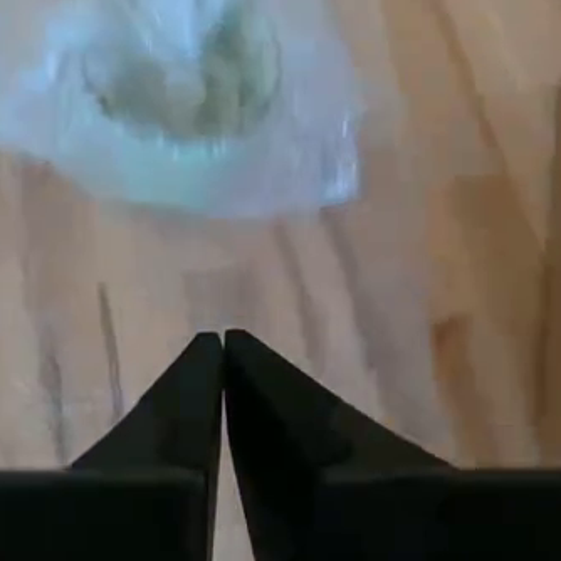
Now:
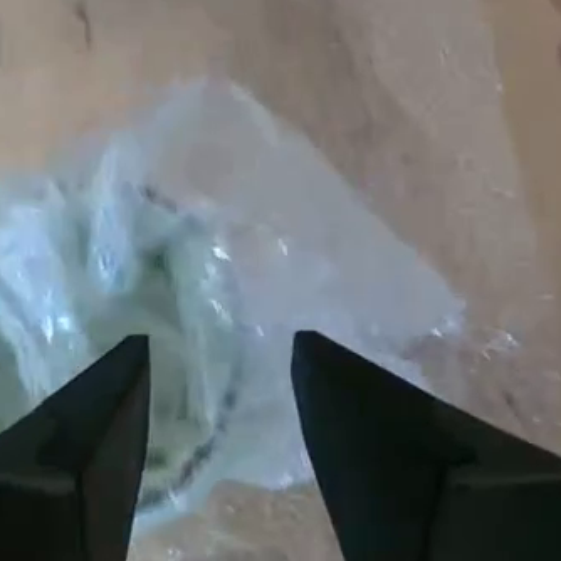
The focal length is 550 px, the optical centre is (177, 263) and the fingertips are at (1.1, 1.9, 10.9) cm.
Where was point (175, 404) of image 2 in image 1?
[236, 96]
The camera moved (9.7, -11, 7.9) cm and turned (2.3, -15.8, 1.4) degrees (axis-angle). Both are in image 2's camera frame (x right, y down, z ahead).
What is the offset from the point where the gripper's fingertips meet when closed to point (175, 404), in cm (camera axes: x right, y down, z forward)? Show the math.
Same point in image 1: (236, 96)
Lens distortion: small
Corrected for the turn = (236, 96) rotated by (-2.3, 15.8, -1.4) degrees = (392, 106)
Parallax in y = 106 - 404 = -298 px
Pixels from centre = 106 - 263 = -157 px
Depth = (focal length · move down - pixels from centre · move ahead) / parallax = (550 · (-11) - (-157) · 7.9) / (-298) = (-6050 - (-1240.3)) / (-298) = -4809.7 / (-298) = 16.1 cm
Right of the camera = (x - centre x) · depth / focal length = (175 - 177) · 16.1 / 550 = -0.1 cm
Down from the camera = (y - centre y) · depth / focal length = (404 - 263) · 16.1 / 550 = 4.1 cm
From the fingertips = (right, down, depth) - fingertips = (-0.1, 4.1, 16.1) - (1.1, 1.9, 10.9) = (-1.2, 2.2, 5.2) cm
Between the fingers? no
